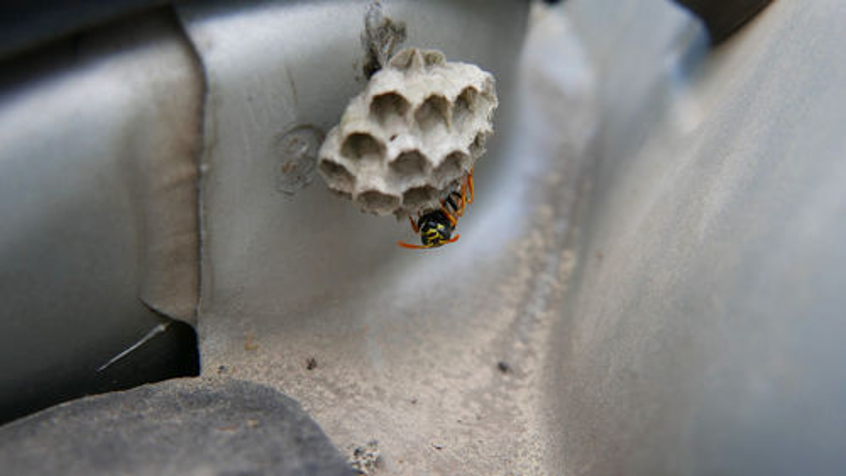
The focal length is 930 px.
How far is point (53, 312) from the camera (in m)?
0.092
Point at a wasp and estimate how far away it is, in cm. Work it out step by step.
Pixel: (442, 217)
Opposite edges: (415, 248), (472, 171)
Size in pixels = √((472 - 415)² + (248 - 171)²) = 96 px
True size ≈ 1.1 cm
Depth = focal length × true size / size in pixels = 930 × 1.1 / 96 = 10.7 cm
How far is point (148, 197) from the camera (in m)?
0.094
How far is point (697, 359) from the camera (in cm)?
8.8
